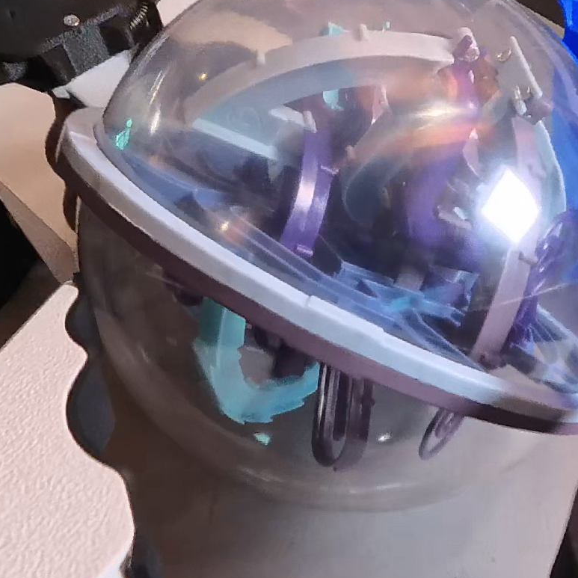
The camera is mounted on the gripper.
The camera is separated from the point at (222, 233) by 4.5 in.
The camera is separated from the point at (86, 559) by 2.8 in.
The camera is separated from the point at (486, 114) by 4.6 in.
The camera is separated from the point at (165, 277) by 5.0 in.
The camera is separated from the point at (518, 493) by 7.9 in.
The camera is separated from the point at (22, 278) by 12.6 in.
